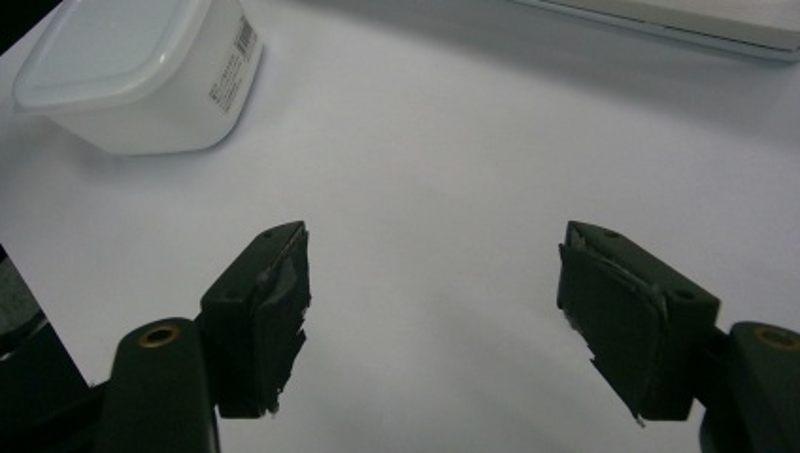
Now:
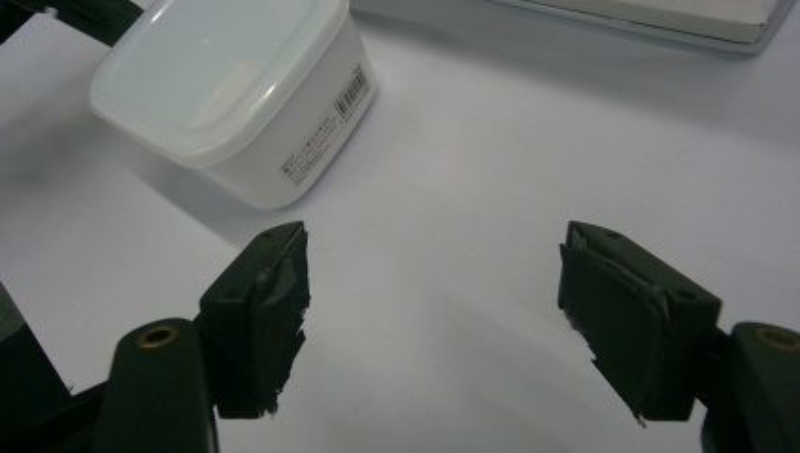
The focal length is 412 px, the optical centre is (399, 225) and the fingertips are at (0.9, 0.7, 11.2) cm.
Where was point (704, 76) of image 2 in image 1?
[738, 83]
